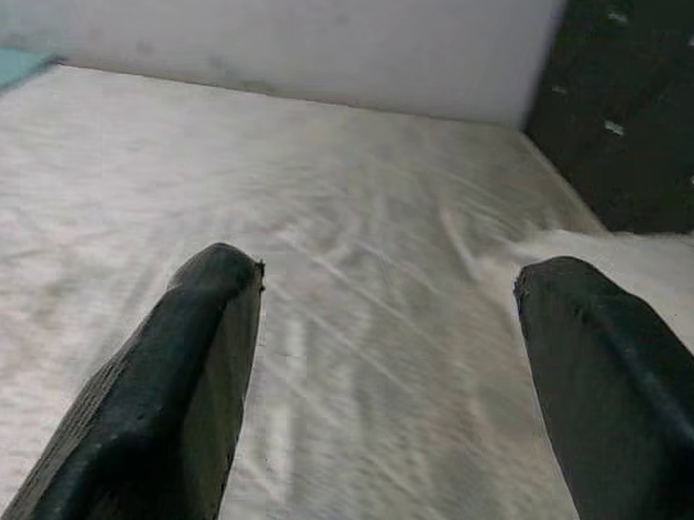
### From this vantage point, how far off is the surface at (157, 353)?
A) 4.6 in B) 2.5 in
B

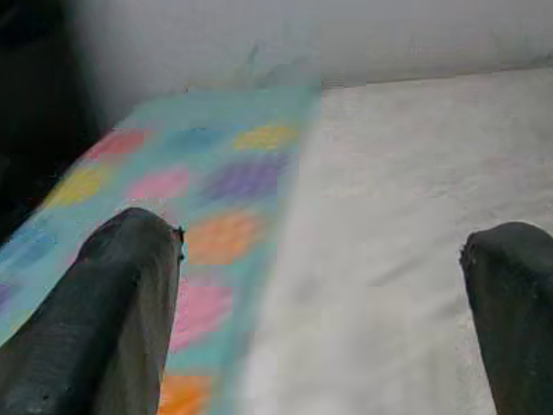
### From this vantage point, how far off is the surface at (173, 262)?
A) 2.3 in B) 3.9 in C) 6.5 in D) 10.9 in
B

